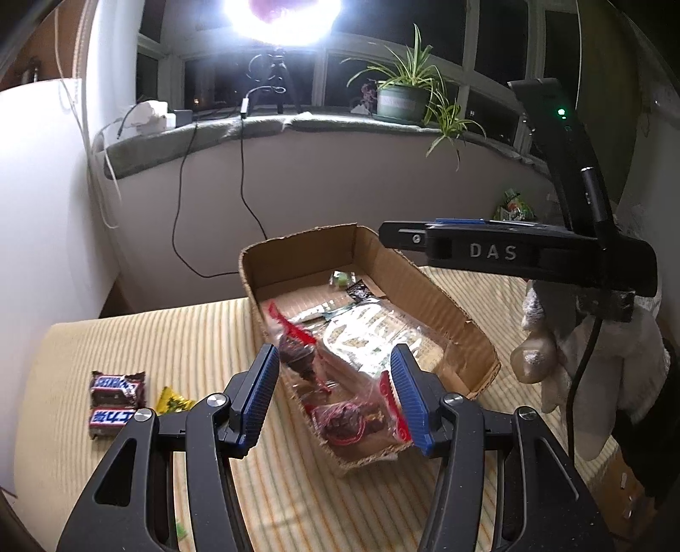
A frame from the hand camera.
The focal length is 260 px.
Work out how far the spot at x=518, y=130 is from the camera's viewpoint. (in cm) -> 135.8cm.
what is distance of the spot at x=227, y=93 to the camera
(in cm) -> 92.6cm.
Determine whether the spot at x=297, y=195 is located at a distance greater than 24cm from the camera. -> Yep.
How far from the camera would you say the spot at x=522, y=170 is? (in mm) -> 687mm.
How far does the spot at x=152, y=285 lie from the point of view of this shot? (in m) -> 0.567m.
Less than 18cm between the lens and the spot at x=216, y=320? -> Nope.
